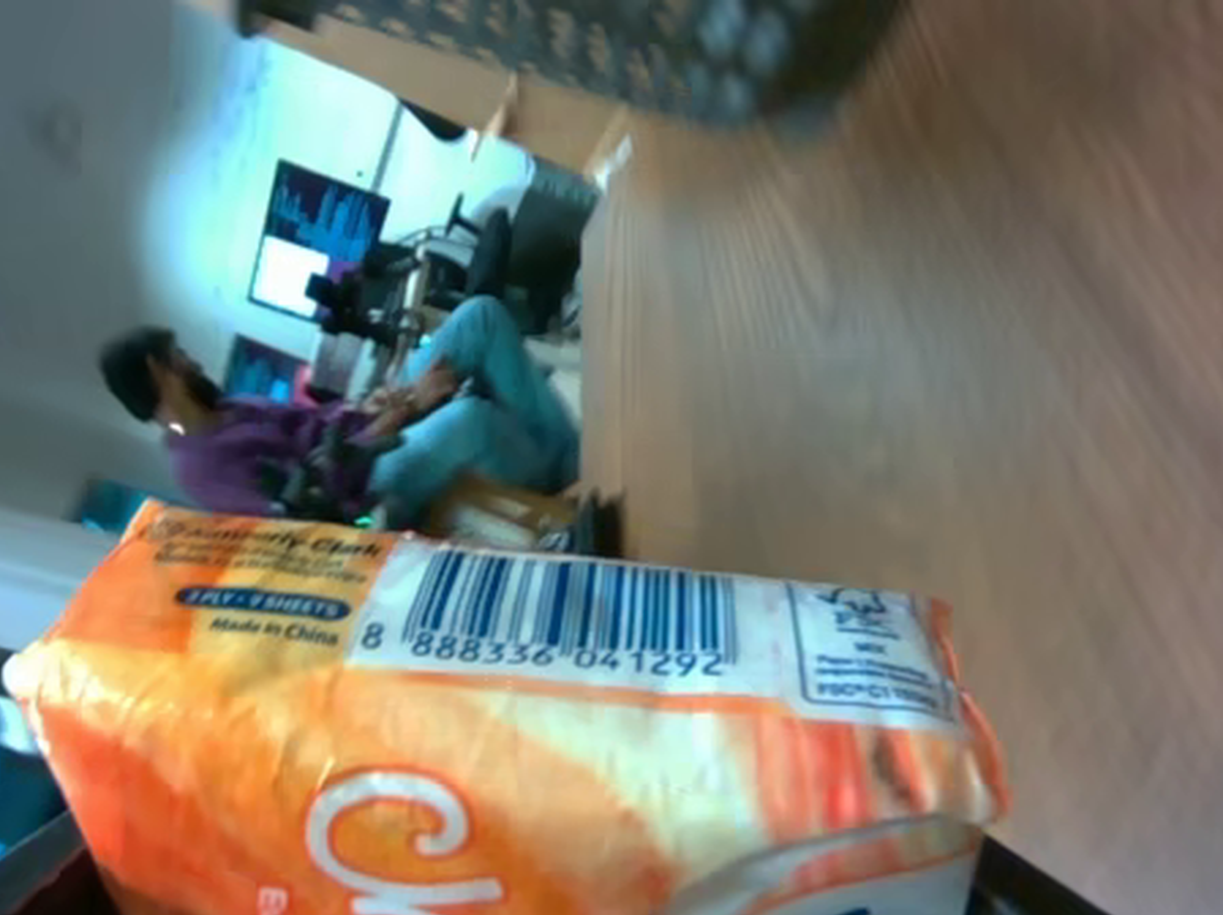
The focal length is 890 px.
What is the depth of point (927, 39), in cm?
40.1
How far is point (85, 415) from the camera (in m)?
4.268
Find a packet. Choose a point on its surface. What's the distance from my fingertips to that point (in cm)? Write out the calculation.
Where the fingertips would meet: at (508, 811), depth ≈ 9.5 cm
Packet: at (437, 761), depth ≈ 6.2 cm
Forward = object depth − fingertip depth = 6.2 − 9.5 = -3.3 cm
Right of the fingertips ≈ -0.5 cm
Down from the fingertips ≈ -1.6 cm
Distance = √(forward² + right² + down²) = √((-3.3)² + (-0.5)² + (-1.6)²) = 3.7 cm
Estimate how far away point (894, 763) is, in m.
0.061
